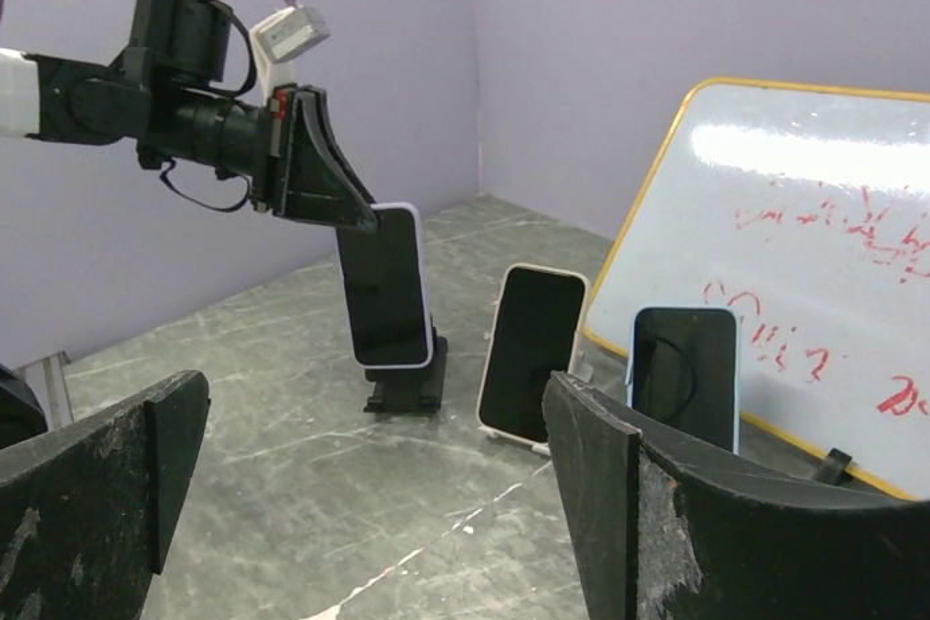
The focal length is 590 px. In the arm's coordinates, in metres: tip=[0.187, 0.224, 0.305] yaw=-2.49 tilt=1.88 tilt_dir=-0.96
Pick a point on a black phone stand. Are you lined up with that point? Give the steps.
Black phone stand: at (409, 389)
Spot straight below the gripper: below the picture
Error right in the picture ≈ -0.017 m
Error up in the picture ≈ 0.322 m
Picture right, in the arm's axes = (cos(yaw), sin(yaw)) = (cos(-2.49), sin(-2.49)) = (-0.795, -0.606)
Picture up, in the arm's axes = (-sin(yaw), cos(yaw)) = (0.606, -0.795)
Move = error right × picture right + error up × picture up = -0.017 × (-0.795, -0.606) + 0.322 × (0.606, -0.795) = (0.209, -0.246) m
Target = tip + move = (0.187, 0.224) + (0.209, -0.246) = (0.396, -0.022) m
Length of the move = √(0.209² + (-0.246)²) = 0.323 m
Lined up (within 0.02 m)? 0.323 ≥ 0.02, so no
